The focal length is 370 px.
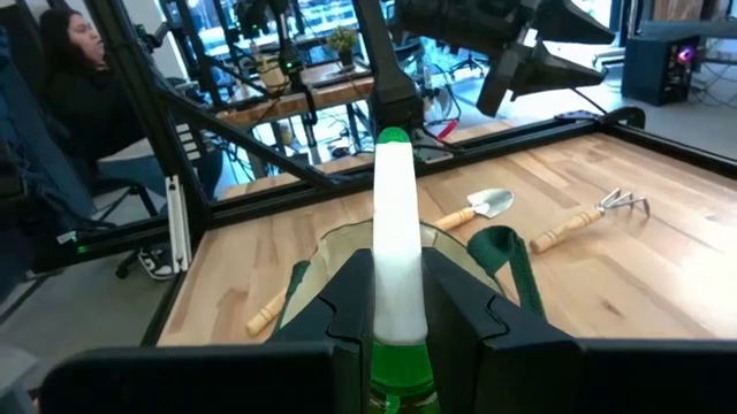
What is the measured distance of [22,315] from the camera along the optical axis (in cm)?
200.4

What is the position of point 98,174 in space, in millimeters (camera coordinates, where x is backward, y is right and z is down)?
(-1970, -1425, -153)

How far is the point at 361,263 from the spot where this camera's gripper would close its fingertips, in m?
0.020

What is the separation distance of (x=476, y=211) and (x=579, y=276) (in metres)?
0.164

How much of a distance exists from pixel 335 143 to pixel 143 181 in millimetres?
1396

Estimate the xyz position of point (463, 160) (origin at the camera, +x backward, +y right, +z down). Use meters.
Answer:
(-0.661, 0.171, -0.075)

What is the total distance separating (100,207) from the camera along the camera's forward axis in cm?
314.2

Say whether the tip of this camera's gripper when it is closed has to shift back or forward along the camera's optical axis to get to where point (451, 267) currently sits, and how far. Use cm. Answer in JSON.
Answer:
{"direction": "back", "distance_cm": 1.7}

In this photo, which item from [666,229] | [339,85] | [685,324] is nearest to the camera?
[685,324]

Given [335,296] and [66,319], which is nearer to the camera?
[335,296]

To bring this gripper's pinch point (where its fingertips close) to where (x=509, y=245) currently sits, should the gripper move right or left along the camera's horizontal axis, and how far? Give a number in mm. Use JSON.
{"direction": "right", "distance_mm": 71}

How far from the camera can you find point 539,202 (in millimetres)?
513

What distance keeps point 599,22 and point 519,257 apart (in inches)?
11.45

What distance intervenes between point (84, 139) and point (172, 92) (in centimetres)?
179.5

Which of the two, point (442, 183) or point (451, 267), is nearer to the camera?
point (451, 267)

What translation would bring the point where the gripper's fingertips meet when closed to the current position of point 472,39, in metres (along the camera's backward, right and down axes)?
(-0.259, 0.095, -0.180)

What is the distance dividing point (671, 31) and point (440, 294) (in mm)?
3935

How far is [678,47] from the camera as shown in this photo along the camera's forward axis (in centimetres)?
281.1

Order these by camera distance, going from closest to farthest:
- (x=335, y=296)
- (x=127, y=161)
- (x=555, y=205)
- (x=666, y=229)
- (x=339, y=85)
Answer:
(x=335, y=296), (x=666, y=229), (x=555, y=205), (x=339, y=85), (x=127, y=161)

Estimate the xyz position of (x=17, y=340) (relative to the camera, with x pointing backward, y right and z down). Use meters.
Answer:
(-1.816, -1.707, 0.678)

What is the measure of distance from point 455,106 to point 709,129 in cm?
191.8

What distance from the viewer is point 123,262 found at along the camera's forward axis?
2178 millimetres

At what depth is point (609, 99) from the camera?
321.5 cm

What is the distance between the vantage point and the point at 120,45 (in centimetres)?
49.8

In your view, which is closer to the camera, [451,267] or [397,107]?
[451,267]

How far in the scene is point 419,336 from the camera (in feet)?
0.305

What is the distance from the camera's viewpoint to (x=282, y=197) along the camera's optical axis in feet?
2.147
